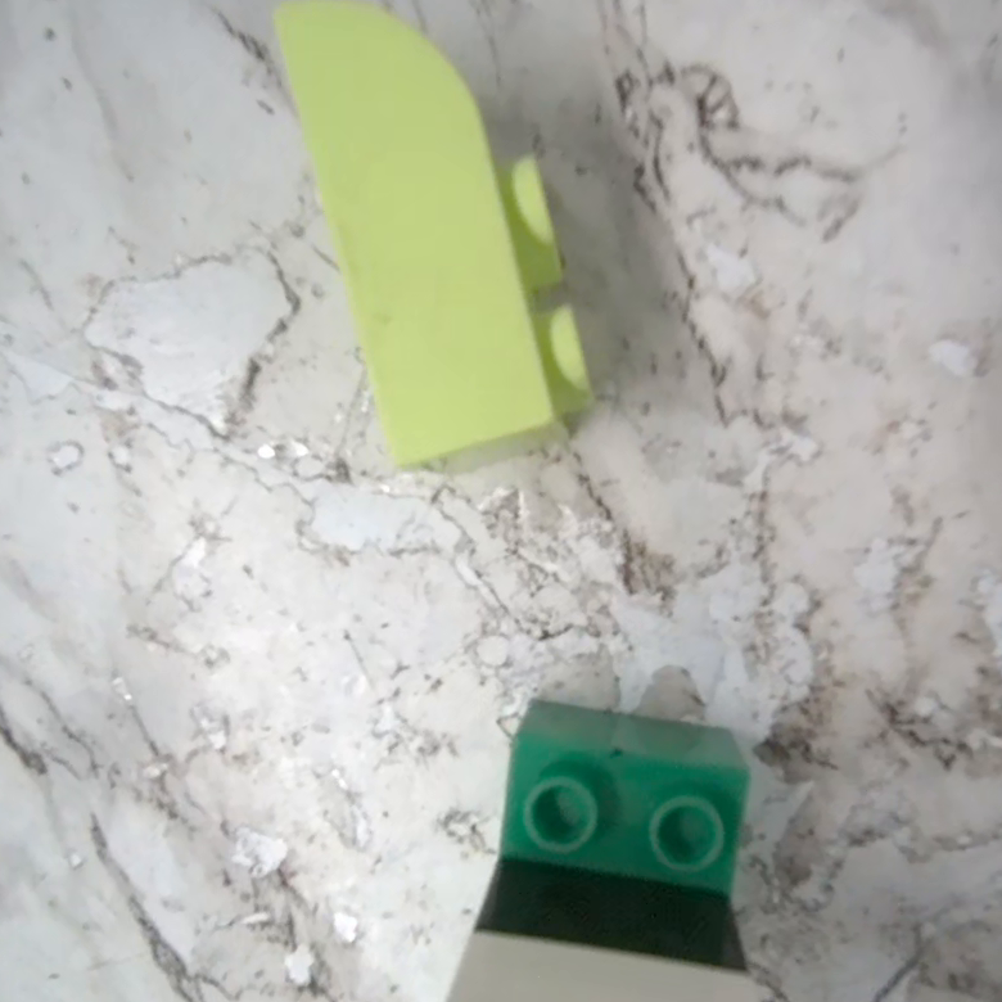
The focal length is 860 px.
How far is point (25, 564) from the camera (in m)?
0.14
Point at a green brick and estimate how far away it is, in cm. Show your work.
Position in the image: (622, 789)
Endpoints: (508, 779), (741, 815)
Apparent size = √((741 - 508)² + (815 - 779)²) = 236 px
Actual size ≈ 3.1 cm
Depth = focal length · actual size / apparent size = 860 · 3.1 / 236 = 11.3 cm
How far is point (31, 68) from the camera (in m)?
0.13
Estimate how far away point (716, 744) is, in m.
0.12
